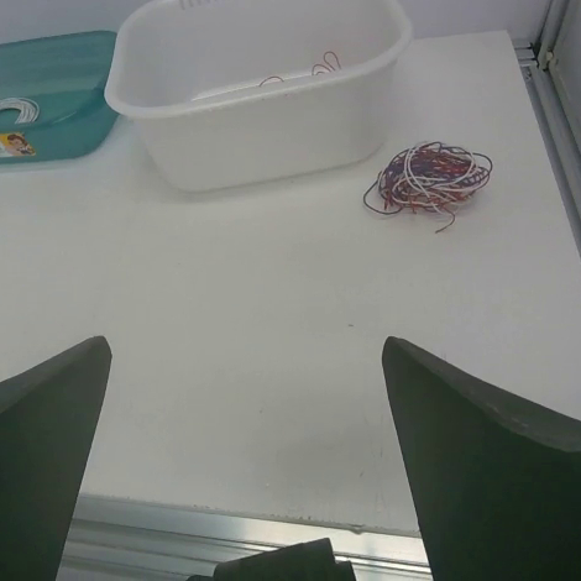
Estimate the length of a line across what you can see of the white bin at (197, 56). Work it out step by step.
Physical span ≈ 31.8 cm
Opposite edges: (106, 89), (390, 89)
Apparent span = 390 - 106 = 284 px
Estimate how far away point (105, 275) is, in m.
0.581
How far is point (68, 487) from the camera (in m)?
0.117
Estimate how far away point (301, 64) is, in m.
0.721
